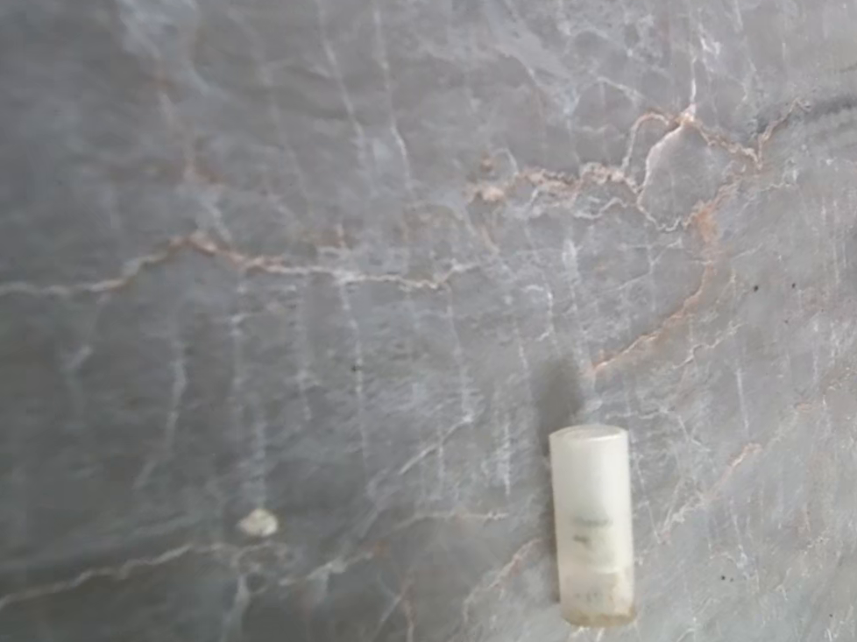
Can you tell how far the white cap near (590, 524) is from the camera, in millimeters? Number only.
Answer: 113
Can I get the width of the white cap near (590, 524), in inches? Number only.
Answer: 0.6
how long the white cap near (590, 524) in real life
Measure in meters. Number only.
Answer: 0.037
